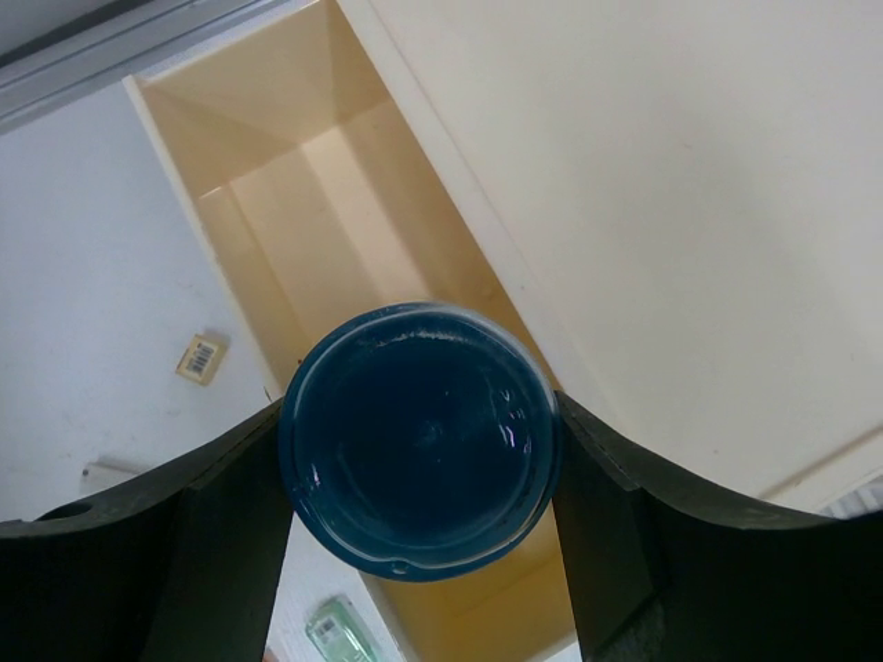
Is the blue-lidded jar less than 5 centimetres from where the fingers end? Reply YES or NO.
YES

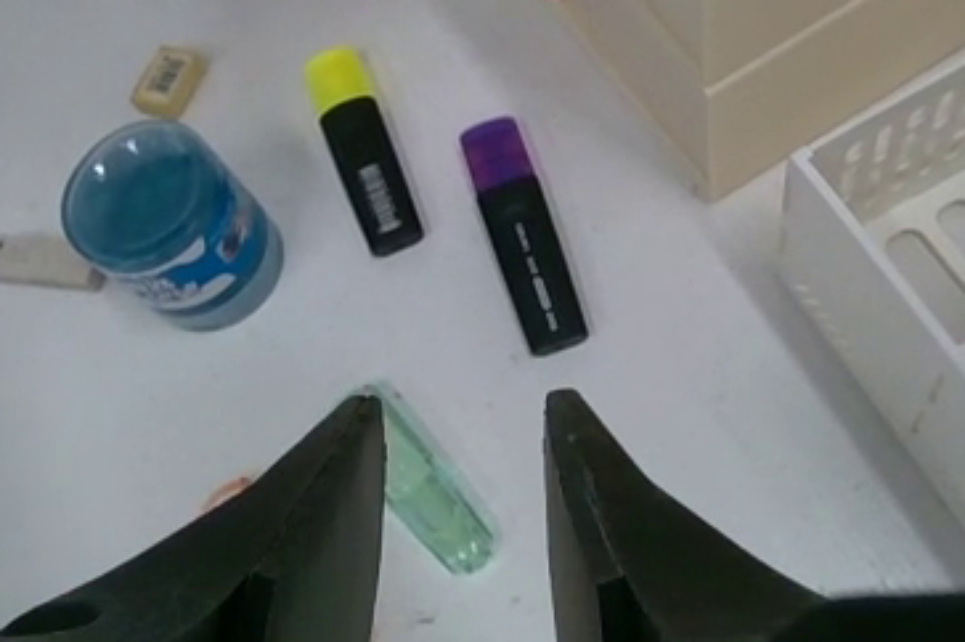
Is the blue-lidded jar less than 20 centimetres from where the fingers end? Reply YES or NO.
NO

